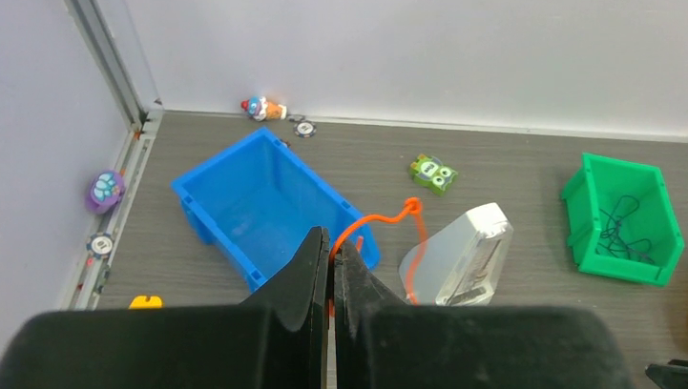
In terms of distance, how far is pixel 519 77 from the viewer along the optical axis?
696 mm

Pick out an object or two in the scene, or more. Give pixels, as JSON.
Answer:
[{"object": "orange cable", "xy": [384, 217]}]

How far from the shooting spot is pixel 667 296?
60.3 centimetres

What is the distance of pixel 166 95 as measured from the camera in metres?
0.725

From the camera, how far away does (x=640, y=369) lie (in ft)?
1.771

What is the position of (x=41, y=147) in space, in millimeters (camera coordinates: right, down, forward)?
(-381, -60, 511)

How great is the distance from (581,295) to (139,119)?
780mm

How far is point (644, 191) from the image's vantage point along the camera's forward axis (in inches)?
25.21

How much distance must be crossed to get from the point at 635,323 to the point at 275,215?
0.537 metres

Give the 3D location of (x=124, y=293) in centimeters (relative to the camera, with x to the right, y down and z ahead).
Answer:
(-29.3, 13.2, 54.3)

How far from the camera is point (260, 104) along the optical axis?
0.712m

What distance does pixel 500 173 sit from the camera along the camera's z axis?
0.710m

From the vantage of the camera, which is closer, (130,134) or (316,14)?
(316,14)

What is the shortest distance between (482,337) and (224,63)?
705 millimetres

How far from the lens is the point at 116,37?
625 mm

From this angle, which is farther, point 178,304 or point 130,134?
point 130,134

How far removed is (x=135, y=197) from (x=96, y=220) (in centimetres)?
6.7
